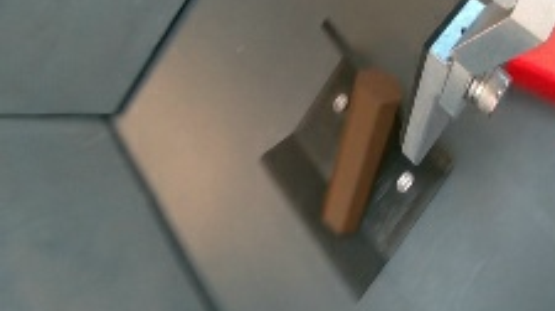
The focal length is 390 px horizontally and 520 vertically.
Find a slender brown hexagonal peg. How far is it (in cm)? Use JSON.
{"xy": [376, 97], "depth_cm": 25.5}
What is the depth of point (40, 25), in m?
0.392
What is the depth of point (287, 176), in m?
0.330
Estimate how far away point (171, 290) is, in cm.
36.4
